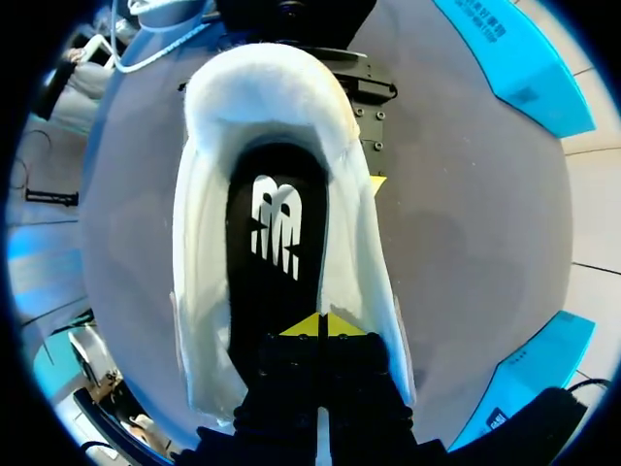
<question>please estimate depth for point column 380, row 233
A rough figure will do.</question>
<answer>161 mm.</answer>
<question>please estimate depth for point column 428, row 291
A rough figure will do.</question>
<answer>168 mm.</answer>
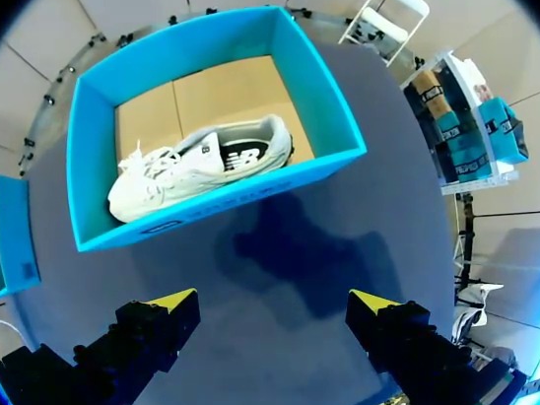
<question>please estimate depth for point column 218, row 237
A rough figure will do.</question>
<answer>325 mm.</answer>
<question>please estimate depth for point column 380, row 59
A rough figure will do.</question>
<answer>415 mm.</answer>
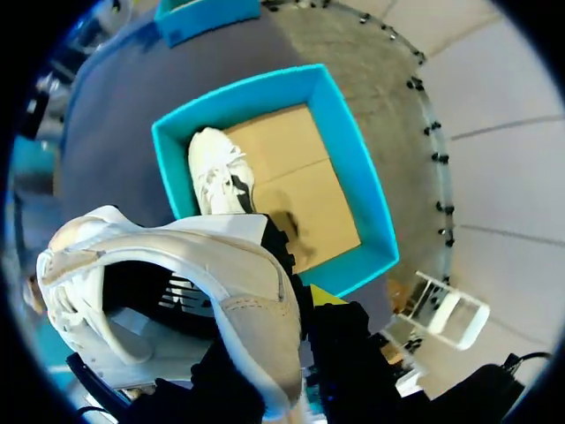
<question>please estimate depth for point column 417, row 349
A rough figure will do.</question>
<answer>1490 mm.</answer>
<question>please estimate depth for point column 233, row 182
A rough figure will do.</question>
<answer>288 mm.</answer>
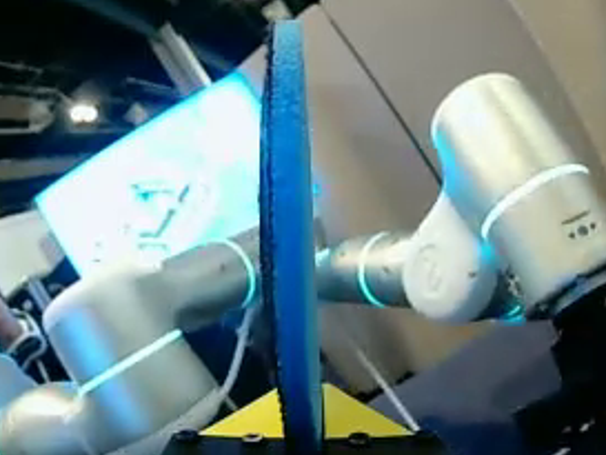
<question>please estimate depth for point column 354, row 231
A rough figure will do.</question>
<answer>2121 mm.</answer>
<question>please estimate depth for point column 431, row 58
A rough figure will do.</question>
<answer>1794 mm.</answer>
